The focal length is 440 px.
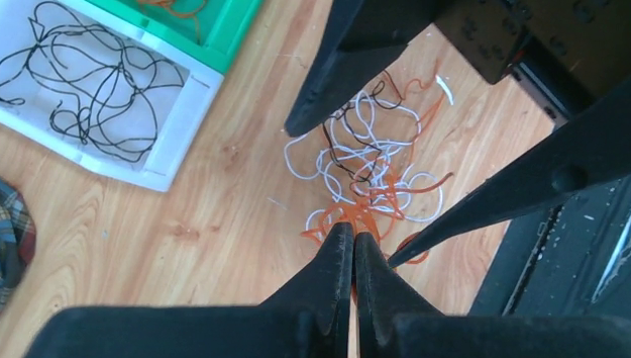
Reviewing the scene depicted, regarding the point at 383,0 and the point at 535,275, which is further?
the point at 535,275

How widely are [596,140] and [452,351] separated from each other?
0.297ft

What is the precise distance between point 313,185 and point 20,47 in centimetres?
28.7

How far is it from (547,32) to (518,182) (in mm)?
44

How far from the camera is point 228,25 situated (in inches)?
15.55

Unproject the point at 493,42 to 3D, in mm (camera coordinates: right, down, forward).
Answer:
(63, -48, 149)

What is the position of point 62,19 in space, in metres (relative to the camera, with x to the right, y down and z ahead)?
(-0.232, -0.146, 0.422)

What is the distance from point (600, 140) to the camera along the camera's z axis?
0.10 m

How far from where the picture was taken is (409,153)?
1.362 feet

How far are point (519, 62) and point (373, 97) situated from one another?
0.27 metres

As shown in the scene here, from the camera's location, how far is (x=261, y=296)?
1.415 ft

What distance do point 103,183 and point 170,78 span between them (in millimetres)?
124

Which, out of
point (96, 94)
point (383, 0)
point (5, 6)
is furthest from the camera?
point (96, 94)

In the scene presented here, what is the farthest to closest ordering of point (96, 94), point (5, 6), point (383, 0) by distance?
1. point (96, 94)
2. point (5, 6)
3. point (383, 0)

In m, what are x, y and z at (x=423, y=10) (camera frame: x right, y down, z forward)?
(0.042, -0.064, 0.164)

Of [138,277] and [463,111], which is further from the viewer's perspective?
[138,277]

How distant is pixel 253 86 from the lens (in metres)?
0.43

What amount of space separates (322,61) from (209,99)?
0.899ft

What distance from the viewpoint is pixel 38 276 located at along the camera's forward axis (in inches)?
18.02

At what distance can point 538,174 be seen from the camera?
0.373 feet

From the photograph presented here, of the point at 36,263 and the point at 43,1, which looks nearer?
the point at 43,1

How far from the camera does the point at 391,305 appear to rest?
8.1 cm

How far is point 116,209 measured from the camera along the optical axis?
1.473ft
